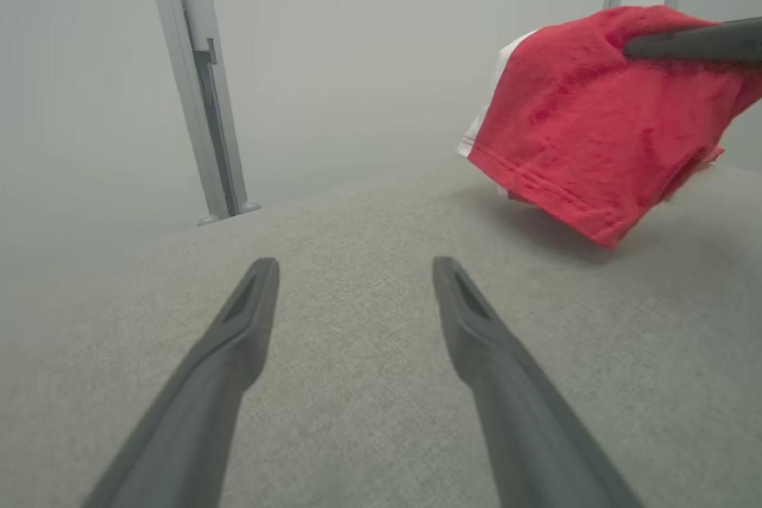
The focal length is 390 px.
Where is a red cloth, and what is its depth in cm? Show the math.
Position in the image: (604, 124)
Endpoints: (533, 33), (688, 177)
Size in pixels = √((688 - 533)² + (177 - 33)²) = 212 px
Real size ≈ 13.7 cm
Depth = focal length × real size / size in pixels = 390 × 13.7 / 212 = 25.2 cm
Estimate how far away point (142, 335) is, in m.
0.209
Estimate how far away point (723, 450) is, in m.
0.148
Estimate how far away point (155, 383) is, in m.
0.179
